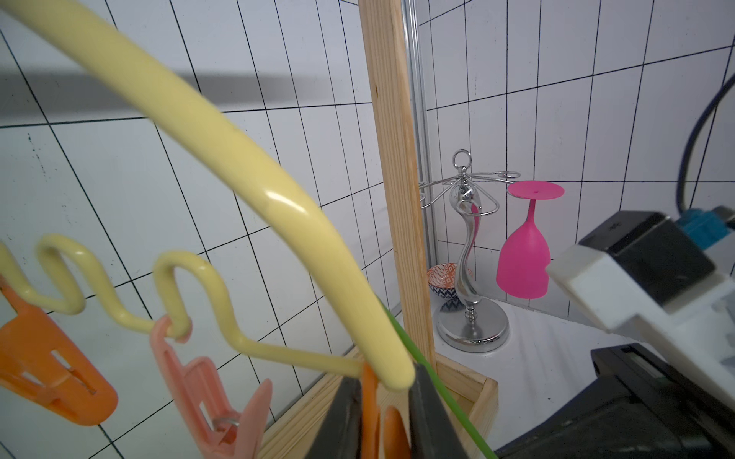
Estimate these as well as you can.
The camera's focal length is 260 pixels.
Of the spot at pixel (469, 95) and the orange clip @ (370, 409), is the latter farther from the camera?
No.
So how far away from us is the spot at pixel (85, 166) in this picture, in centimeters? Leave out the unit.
25.8
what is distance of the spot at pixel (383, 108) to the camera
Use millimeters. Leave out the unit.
298
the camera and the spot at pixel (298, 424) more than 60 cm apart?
No.
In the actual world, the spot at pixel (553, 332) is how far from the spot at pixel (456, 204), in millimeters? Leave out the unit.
300
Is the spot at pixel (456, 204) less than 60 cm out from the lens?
Yes.
